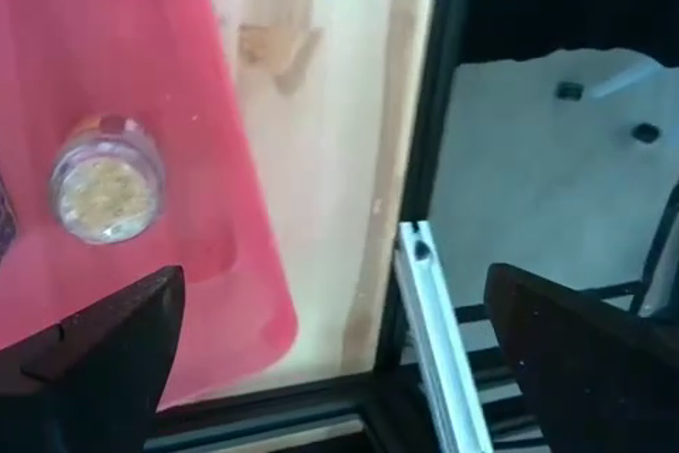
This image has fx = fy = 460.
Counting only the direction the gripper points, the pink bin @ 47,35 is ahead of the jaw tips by 9.5 cm.
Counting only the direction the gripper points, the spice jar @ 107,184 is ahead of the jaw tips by 4.9 cm.
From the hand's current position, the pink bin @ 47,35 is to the left.
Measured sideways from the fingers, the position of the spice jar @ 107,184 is 7.3 cm to the left.
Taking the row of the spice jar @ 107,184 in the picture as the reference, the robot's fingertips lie below it.
